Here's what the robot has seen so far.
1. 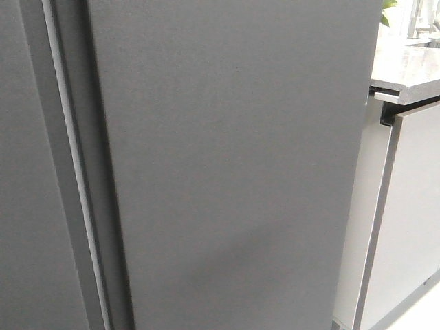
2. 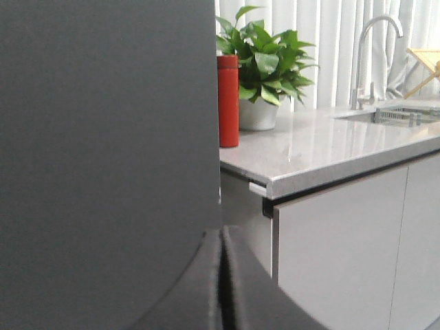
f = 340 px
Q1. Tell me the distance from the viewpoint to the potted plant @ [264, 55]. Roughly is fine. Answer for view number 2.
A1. The camera sees the potted plant @ [264, 55] at a depth of 99 centimetres.

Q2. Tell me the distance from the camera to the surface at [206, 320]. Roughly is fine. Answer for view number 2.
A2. From the look of it, the surface at [206, 320] is 6 centimetres from the camera.

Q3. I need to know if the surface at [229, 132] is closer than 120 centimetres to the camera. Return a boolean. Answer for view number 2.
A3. True

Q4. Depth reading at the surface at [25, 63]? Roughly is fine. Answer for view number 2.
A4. The depth of the surface at [25, 63] is 36 centimetres.

